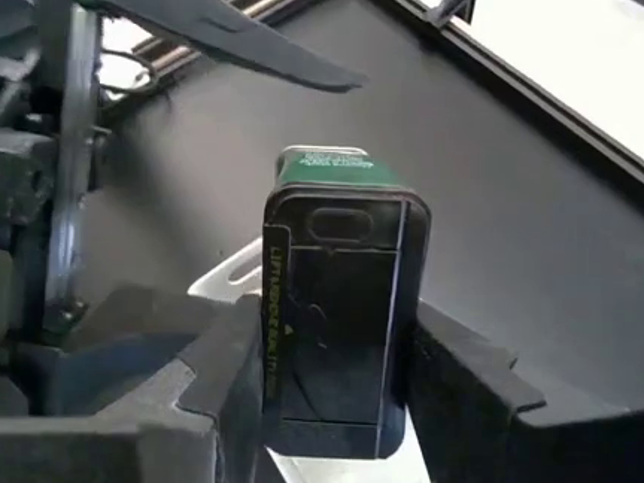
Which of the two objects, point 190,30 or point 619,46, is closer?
point 190,30

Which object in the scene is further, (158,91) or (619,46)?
(619,46)

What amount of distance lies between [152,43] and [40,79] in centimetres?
49.5

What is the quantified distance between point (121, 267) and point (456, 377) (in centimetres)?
44.4

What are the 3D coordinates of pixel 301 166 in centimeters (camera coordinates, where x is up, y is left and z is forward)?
(1.6, 0.4, 10.1)

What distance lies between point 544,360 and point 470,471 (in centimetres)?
34.5

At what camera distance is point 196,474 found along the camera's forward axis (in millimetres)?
54

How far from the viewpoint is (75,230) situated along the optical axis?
0.15m

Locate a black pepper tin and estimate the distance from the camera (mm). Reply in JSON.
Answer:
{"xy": [340, 315], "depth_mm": 89}

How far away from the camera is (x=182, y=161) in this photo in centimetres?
51.7

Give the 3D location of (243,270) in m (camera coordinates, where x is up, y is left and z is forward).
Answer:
(-0.021, 0.059, 0.356)

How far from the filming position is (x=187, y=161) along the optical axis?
1.693 feet

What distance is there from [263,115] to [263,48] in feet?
1.36

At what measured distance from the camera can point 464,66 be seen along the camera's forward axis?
20.88 inches

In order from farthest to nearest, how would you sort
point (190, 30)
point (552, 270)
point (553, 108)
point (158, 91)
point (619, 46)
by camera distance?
point (619, 46), point (158, 91), point (553, 108), point (552, 270), point (190, 30)

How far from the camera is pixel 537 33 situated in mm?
1725

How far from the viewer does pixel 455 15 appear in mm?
548

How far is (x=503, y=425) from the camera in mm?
63
